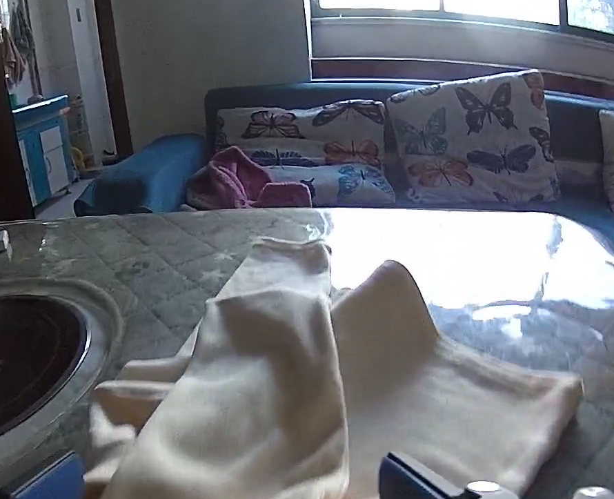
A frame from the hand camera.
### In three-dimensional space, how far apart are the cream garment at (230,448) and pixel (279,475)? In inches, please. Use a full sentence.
The segment joining the cream garment at (230,448) and pixel (279,475) has a length of 1.1 inches.

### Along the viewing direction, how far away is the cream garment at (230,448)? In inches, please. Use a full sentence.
The cream garment at (230,448) sits 8.4 inches from the camera.

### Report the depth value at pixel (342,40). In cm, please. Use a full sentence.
The camera is separated from pixel (342,40) by 250.8 centimeters.

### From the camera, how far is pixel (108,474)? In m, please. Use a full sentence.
Along the camera's viewing axis, pixel (108,474) is 0.179 meters out.

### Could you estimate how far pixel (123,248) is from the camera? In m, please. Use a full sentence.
From where the picture was taken, pixel (123,248) is about 0.535 meters away.

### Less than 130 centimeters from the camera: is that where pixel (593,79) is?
No

